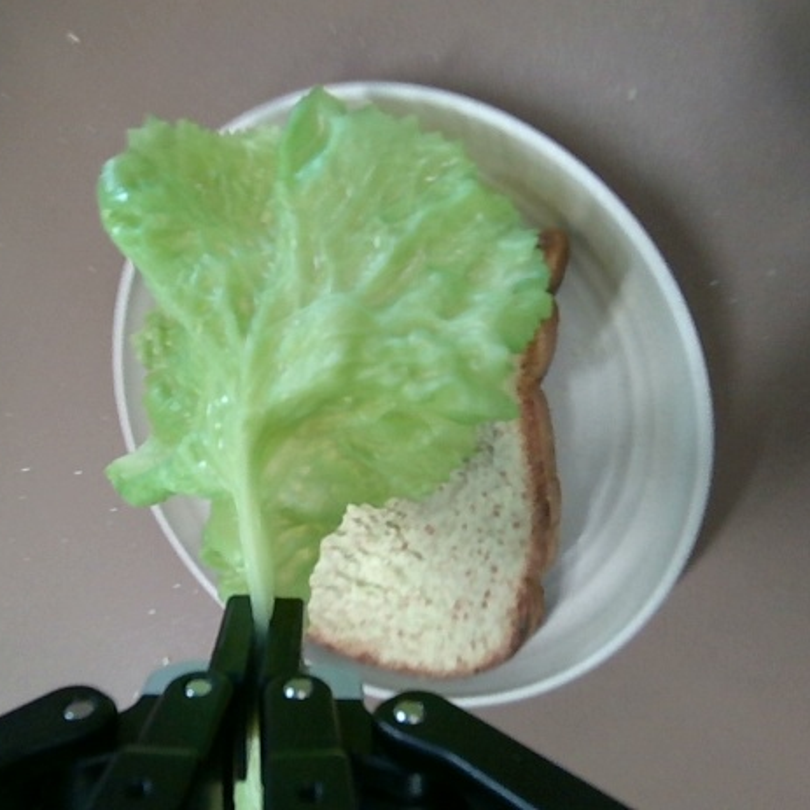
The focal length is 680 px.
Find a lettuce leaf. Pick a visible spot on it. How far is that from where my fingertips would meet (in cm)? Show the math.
Where the fingertips would meet: pixel (269, 639), depth: about 16.4 cm
Lettuce leaf: pixel (347, 286), depth: about 14.7 cm
Ahead = object depth - fingertip depth = 14.7 - 16.4 = -1.7 cm
Right of the fingertips: about 1.8 cm
Down from the fingertips: about -8.3 cm
Distance = sqrt(ahead^2 + right^2 + down^2) = sqrt((-1.7)^2 + 1.8^2 + (-8.3)^2) = 8.7 cm
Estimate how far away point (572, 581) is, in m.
0.21
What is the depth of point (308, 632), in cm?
23.7
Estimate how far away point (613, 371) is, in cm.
18.9
